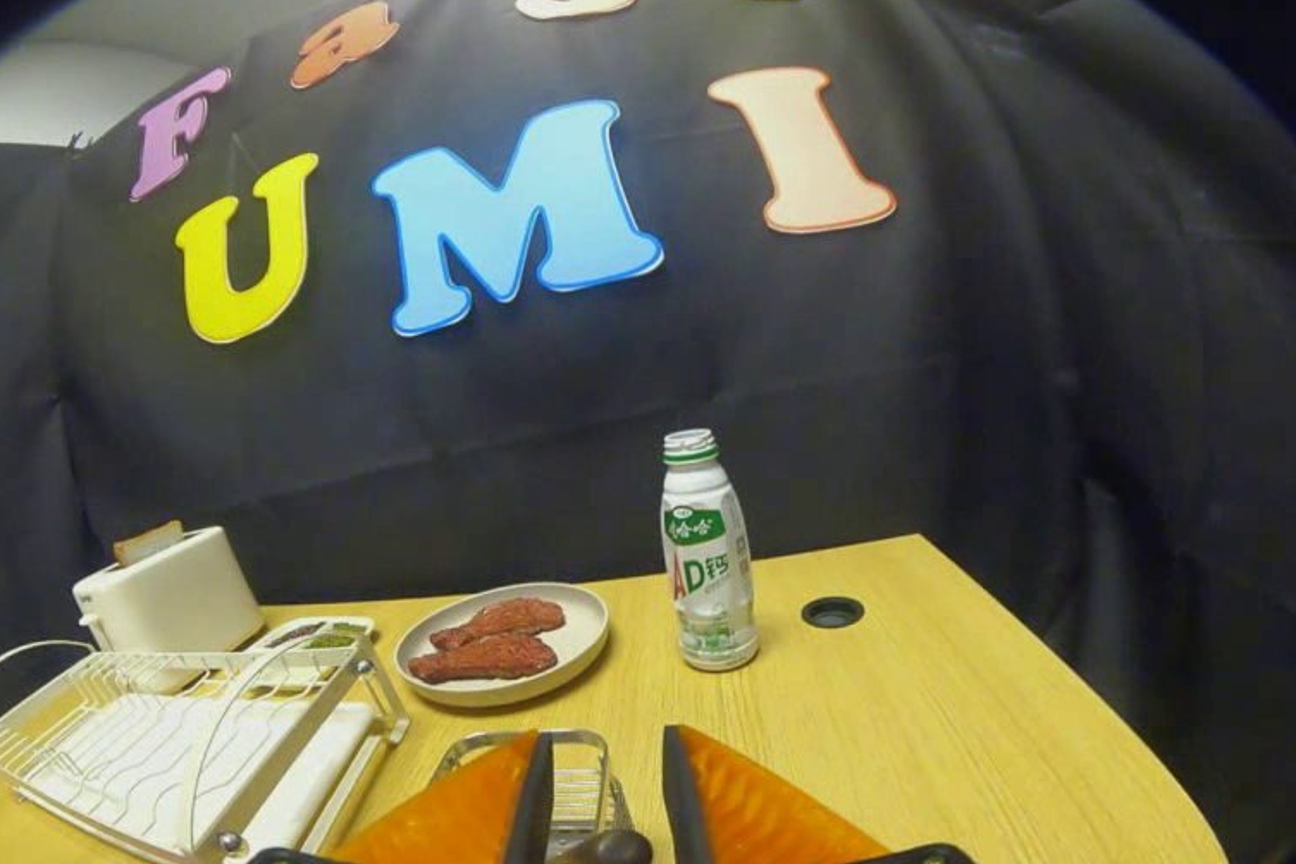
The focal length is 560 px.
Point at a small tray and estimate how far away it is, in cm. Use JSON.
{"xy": [315, 627], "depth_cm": 60.9}
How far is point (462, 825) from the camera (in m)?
0.091
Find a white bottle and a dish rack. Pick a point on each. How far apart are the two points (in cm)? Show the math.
White bottle: at (708, 551), depth ≈ 38.1 cm
Dish rack: at (185, 742), depth ≈ 35.3 cm
Gap across the image ≈ 49.2 cm
Depth gap = 38.1 - 35.3 = 2.8 cm
Straight-line distance = √(gap across the image² + depth gap²) = √(49.2² + 2.8²) = 49.3 cm
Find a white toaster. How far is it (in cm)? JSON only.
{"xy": [167, 594], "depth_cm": 48.4}
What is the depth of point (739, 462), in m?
0.626
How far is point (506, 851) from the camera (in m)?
0.082
